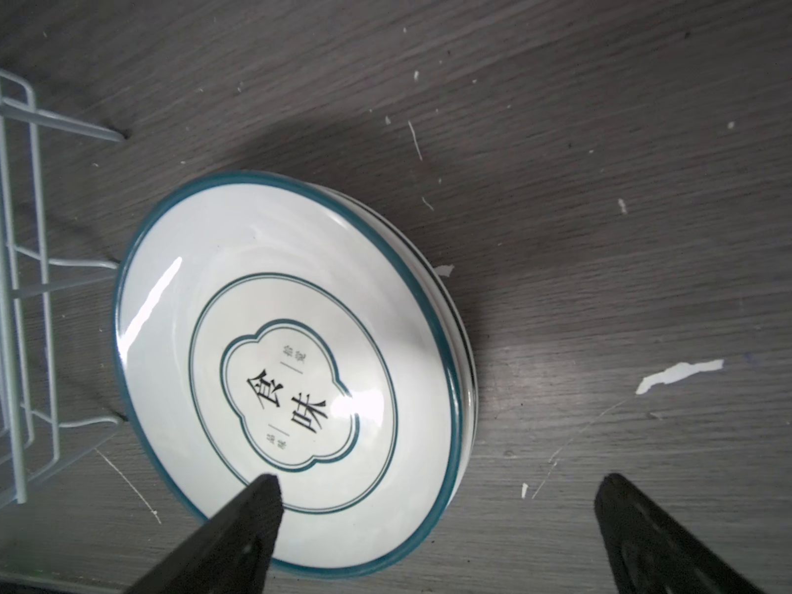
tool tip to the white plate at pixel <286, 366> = 95 mm
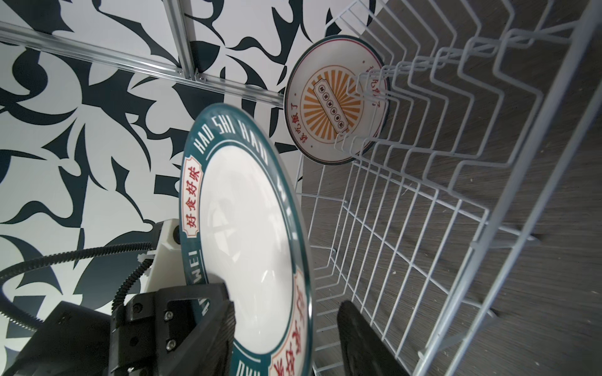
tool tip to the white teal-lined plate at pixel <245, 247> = 56 mm
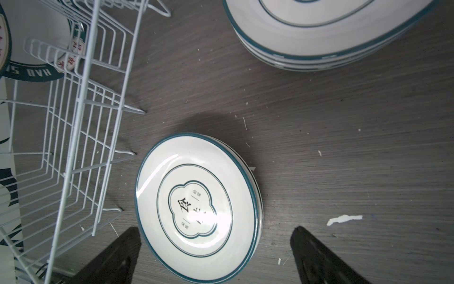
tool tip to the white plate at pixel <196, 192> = 117 mm
